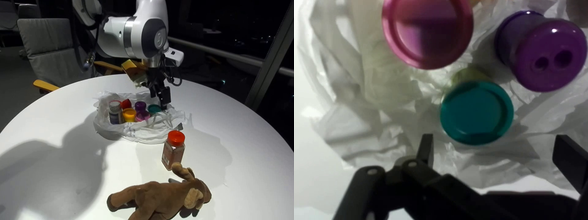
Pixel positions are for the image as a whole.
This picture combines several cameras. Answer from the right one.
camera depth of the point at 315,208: 30.0 cm
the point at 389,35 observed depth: 12.8 cm
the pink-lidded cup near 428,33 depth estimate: 12.6 cm
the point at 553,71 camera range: 13.7 cm
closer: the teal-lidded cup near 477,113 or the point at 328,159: the teal-lidded cup near 477,113
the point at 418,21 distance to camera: 12.3 cm
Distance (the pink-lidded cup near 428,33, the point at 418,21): 0.8 cm
